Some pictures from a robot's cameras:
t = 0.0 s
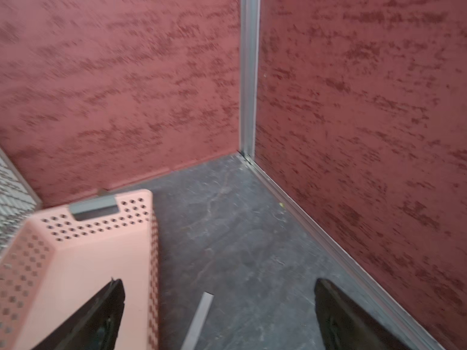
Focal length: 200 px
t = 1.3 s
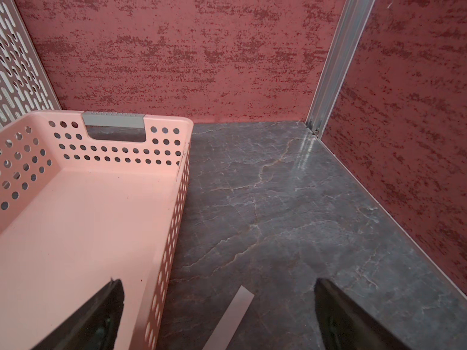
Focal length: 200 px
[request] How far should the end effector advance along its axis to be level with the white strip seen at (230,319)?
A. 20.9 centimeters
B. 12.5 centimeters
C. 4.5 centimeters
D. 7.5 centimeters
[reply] C
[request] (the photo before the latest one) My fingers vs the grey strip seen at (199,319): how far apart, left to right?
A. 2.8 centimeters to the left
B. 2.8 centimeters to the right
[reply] A
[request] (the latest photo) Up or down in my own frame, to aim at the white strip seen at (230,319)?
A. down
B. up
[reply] A
